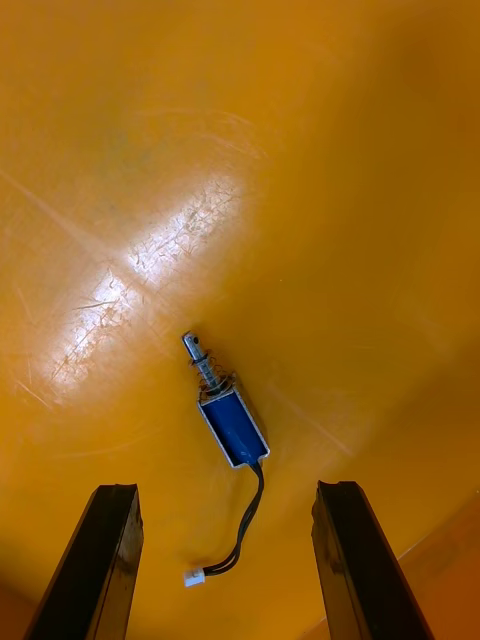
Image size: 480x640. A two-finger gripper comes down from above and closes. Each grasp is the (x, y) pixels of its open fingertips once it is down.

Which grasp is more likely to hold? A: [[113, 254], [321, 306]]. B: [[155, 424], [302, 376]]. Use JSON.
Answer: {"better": "B", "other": "misses"}

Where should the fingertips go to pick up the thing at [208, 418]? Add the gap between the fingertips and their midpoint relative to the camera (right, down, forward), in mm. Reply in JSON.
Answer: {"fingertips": [[176, 413], [269, 373]], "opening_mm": 38, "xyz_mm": [-3, 30, 144]}

